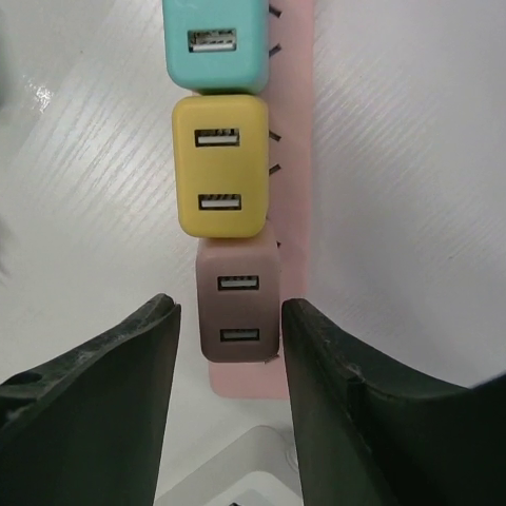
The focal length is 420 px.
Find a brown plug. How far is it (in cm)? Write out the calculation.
Position in the image: (236, 302)
Edges: (197, 292), (279, 292)
Span in pixels = 279 - 197 = 82 px
True span ≈ 2.5 cm
Depth = focal length · true span / span in pixels = 420 · 2.5 / 82 = 12.8 cm
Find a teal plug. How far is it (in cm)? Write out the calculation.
Position in the image: (217, 42)
Edges: (166, 46), (268, 46)
Span in pixels = 268 - 166 = 102 px
True span ≈ 2.7 cm
Depth = focal length · true span / span in pixels = 420 · 2.7 / 102 = 11.1 cm
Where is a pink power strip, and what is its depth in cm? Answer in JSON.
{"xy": [294, 127], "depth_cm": 15.3}
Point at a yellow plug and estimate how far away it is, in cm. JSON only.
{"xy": [221, 164], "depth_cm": 11.5}
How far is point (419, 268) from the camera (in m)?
0.197
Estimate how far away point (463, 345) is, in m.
0.208
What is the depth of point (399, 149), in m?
0.179
